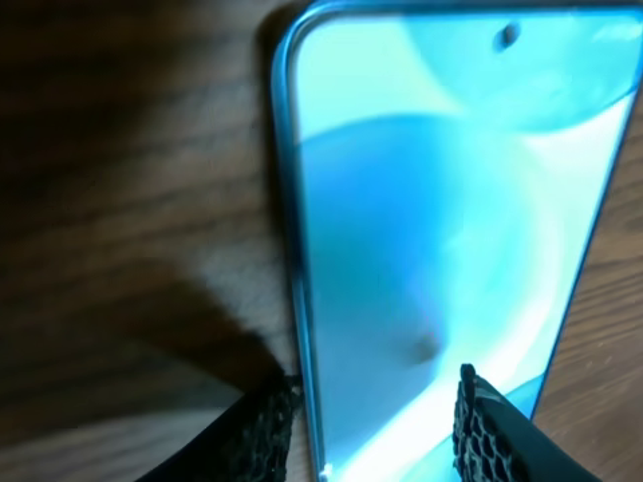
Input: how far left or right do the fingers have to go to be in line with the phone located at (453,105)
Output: right 0.013 metres
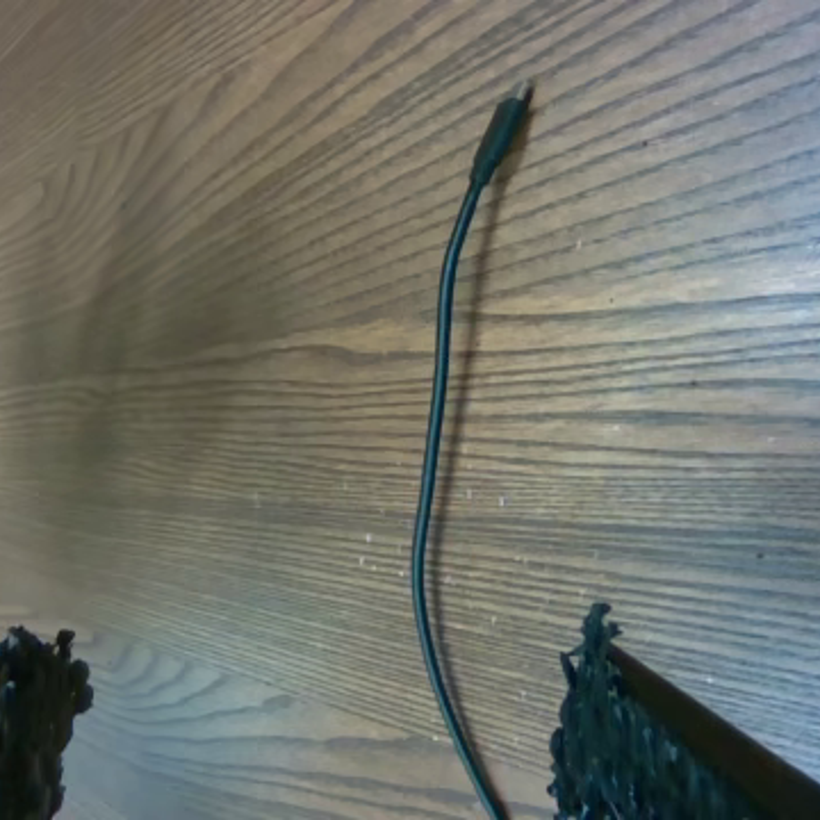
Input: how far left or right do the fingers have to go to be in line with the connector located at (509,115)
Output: right 0.055 metres
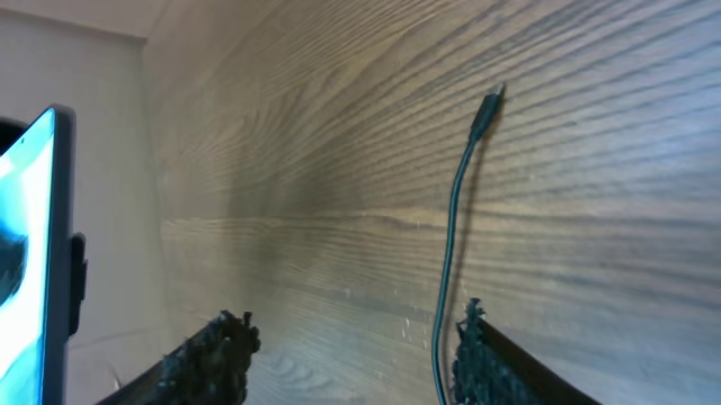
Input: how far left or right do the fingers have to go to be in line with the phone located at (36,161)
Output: left 0.139 metres
